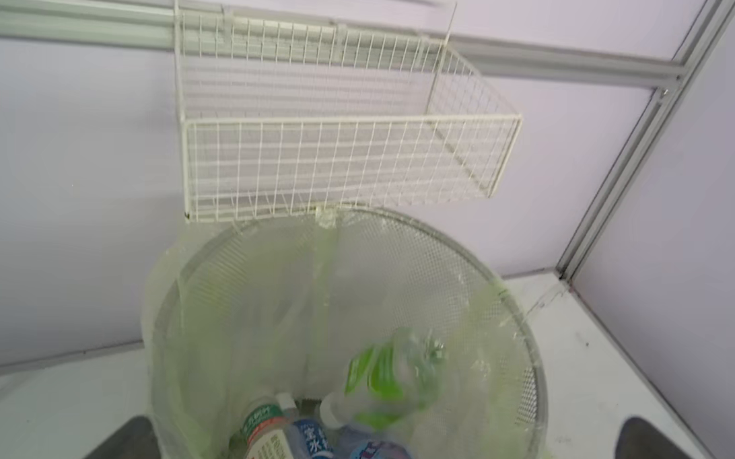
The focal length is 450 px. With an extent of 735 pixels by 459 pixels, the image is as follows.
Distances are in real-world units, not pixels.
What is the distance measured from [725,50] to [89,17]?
0.775 m

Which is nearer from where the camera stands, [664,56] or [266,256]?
[266,256]

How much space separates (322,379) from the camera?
54.8cm

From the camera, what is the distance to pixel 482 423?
363 millimetres

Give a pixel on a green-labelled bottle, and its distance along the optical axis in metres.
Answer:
[375,383], 0.510 metres

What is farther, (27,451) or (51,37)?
(27,451)

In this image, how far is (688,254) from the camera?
27.26 inches

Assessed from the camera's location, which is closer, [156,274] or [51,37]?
[156,274]

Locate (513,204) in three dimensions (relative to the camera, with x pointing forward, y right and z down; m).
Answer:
(0.729, 0.239, -0.041)

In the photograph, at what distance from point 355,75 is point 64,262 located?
361mm

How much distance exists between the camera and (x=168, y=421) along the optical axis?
0.248 metres

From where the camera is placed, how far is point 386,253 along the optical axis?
1.424 feet

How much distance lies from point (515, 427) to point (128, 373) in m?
0.459

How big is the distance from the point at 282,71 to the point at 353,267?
193 mm

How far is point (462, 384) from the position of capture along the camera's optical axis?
1.324 ft

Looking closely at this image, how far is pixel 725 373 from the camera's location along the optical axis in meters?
0.668

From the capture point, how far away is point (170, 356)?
0.293 metres

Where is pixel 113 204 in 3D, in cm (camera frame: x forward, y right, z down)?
(48.3, -26.1, -2.6)
